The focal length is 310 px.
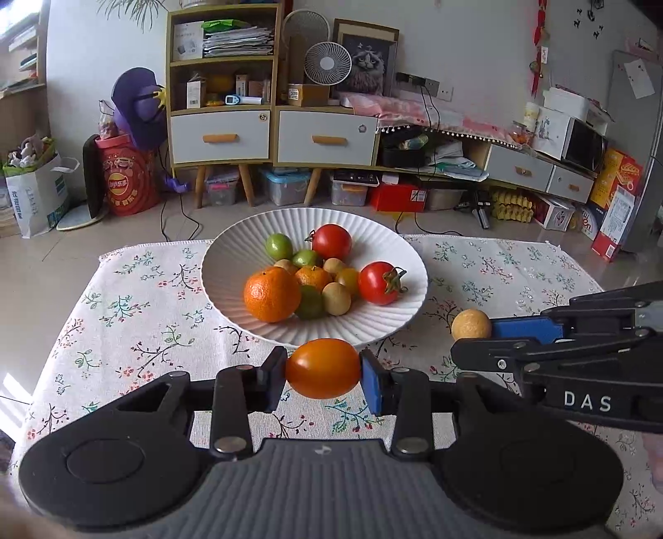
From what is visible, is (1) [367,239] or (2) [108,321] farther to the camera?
(1) [367,239]

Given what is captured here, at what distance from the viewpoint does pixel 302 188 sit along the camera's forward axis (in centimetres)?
118.0

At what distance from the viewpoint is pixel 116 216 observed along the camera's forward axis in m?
1.060

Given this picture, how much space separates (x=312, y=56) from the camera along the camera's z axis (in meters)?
0.922

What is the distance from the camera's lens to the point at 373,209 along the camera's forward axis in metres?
1.245

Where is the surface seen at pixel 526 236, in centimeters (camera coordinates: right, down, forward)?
(99.1, -22.8, 125.4)

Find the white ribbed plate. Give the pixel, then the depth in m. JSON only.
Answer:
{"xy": [232, 307], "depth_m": 0.235}

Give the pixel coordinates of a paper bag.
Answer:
(37, 194)

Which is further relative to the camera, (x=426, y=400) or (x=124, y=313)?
(x=124, y=313)

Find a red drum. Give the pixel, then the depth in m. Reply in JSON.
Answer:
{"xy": [124, 183], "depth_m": 0.990}

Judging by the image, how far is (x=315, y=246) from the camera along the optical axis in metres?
0.312

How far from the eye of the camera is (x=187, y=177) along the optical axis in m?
1.073

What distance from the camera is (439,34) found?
991 millimetres

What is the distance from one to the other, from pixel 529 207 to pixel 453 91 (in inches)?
28.48

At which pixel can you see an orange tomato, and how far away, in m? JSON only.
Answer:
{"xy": [322, 368], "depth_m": 0.131}

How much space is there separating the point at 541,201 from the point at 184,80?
180.6cm

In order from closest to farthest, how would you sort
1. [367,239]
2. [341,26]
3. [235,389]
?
1. [235,389]
2. [367,239]
3. [341,26]

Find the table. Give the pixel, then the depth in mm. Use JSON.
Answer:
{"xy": [136, 315], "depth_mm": 260}

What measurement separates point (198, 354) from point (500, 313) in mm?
314

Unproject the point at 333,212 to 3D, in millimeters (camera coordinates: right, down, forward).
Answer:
(13, -85, 359)

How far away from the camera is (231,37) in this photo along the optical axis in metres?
0.728

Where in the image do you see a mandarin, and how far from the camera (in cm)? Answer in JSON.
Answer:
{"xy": [271, 294], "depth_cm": 21.7}

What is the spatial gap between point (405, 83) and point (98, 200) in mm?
1406
